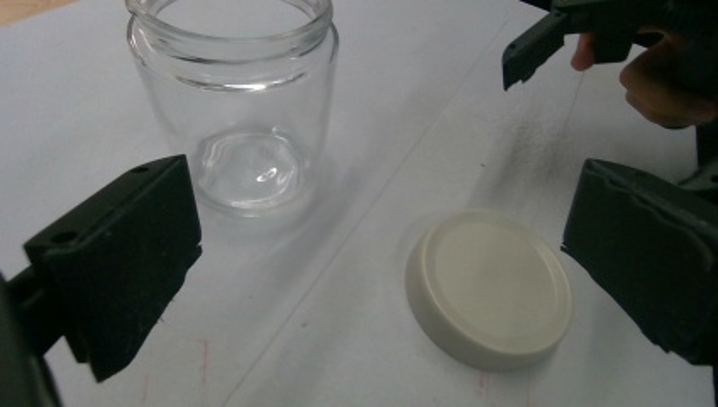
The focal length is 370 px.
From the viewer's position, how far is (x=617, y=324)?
0.664ft

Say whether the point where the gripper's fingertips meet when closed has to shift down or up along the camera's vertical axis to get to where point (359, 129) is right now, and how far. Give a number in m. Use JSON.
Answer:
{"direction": "up", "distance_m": 0.048}

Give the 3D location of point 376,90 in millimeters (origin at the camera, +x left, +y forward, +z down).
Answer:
(-14, 291, -90)

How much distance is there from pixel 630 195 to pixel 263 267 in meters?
0.16

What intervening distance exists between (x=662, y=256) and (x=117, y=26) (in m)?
0.36

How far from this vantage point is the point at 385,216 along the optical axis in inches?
8.71

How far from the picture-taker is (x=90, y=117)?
23.0 centimetres

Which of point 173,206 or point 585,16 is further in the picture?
point 585,16

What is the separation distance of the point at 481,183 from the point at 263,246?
14.9 centimetres

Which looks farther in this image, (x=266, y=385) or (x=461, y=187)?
(x=461, y=187)

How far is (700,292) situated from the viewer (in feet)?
0.19

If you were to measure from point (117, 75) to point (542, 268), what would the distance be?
29.9cm

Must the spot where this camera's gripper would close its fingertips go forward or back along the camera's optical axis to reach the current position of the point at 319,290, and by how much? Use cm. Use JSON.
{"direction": "forward", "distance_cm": 7.9}

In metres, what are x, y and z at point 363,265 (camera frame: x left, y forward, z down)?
(-0.002, 0.199, 0.033)

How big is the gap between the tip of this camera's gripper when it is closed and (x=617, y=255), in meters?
0.06

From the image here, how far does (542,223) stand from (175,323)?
0.22 metres

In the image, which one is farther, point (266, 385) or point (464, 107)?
point (464, 107)

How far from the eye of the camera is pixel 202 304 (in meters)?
0.17

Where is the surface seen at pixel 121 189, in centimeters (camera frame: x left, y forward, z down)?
(4.5, 7.0, -0.3)

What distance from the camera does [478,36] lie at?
0.37 m

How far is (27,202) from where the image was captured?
0.19 m

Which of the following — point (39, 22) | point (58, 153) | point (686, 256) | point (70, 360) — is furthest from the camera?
point (39, 22)

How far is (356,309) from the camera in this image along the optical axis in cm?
18.4

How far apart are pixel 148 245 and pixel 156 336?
11.7cm

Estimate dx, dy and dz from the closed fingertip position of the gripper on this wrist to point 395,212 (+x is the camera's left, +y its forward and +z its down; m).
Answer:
(-0.017, 0.116, 0.010)

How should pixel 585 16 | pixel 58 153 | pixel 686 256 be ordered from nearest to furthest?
pixel 686 256, pixel 585 16, pixel 58 153

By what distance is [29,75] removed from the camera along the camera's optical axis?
0.794 feet
